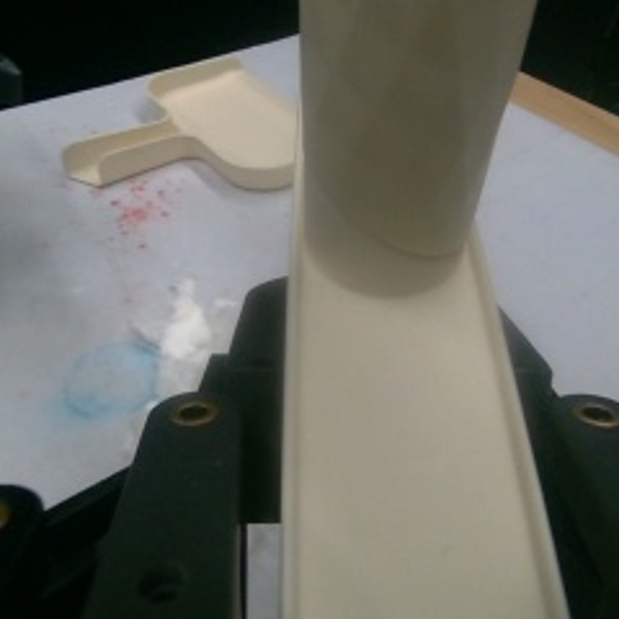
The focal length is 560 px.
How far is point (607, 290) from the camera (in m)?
0.322
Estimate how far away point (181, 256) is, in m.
0.329
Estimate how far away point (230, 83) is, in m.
0.483
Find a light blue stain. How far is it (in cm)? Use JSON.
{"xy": [112, 375], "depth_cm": 27.0}
